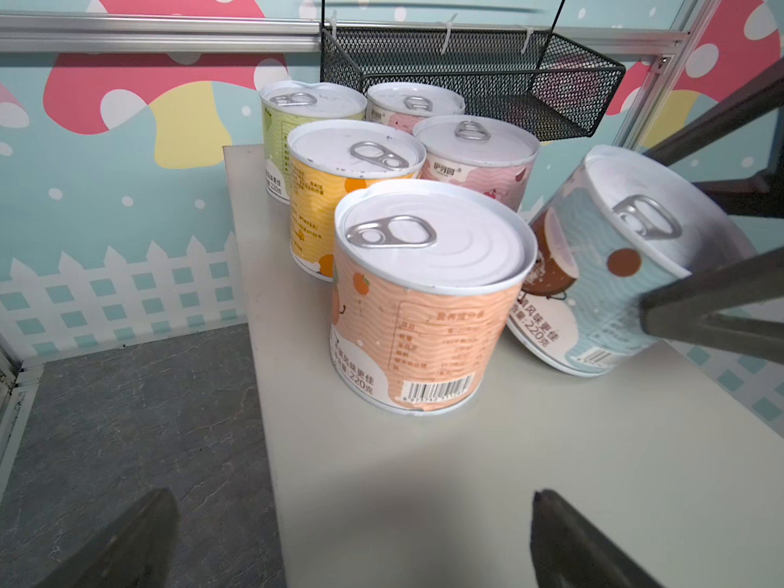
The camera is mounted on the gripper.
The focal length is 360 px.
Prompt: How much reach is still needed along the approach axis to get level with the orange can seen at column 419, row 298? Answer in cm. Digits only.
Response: 3.9

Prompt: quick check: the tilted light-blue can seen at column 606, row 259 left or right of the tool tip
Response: right

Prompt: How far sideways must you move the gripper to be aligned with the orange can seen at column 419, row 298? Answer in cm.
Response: right by 2.3

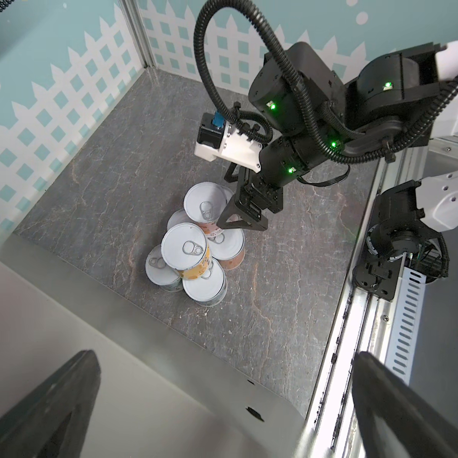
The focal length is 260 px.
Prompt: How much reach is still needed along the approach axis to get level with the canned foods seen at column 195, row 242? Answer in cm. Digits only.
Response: 29.3

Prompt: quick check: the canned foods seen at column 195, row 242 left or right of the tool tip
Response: left

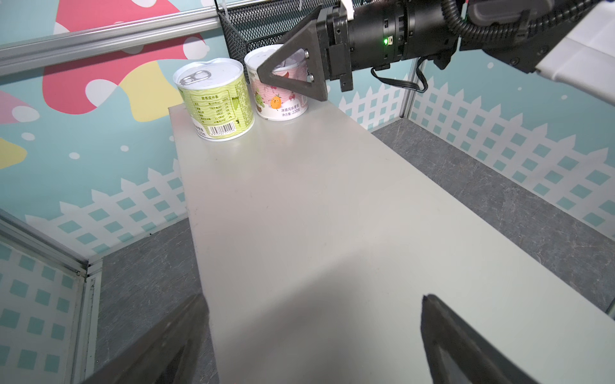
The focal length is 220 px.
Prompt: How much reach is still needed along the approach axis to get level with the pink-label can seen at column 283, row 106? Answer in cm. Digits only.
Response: 22.3

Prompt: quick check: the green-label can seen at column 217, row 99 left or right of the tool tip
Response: left

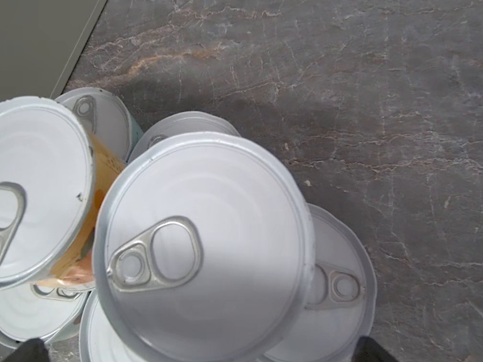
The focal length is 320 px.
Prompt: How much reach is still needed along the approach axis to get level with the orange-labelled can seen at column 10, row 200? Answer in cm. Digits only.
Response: 5.0

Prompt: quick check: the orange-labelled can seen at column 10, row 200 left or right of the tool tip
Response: left

